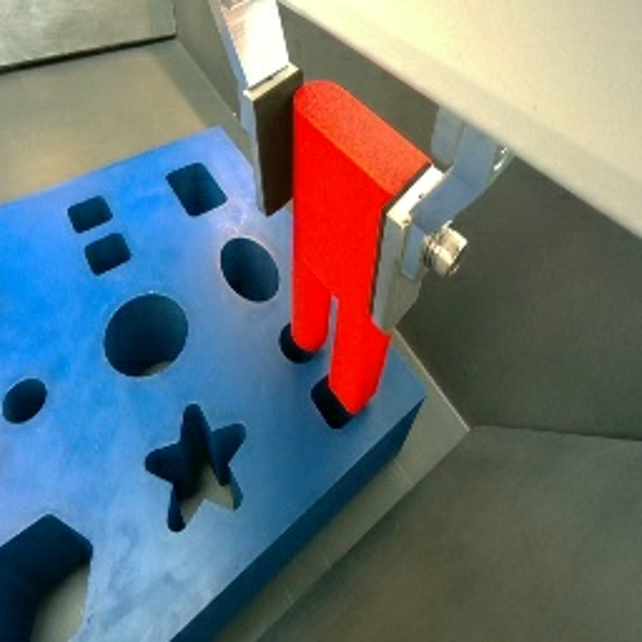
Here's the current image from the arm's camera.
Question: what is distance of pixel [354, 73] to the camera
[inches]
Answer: About 11.3 inches.

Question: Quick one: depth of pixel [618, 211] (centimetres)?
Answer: Roughly 6.2 centimetres from the viewpoint.

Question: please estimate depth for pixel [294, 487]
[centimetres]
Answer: It's 17.7 centimetres away.

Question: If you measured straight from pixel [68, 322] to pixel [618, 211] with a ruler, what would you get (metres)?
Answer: Roughly 0.232 metres.

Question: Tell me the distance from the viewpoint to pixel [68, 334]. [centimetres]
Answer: 20.4 centimetres.

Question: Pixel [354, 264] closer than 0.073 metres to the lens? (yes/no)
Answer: No

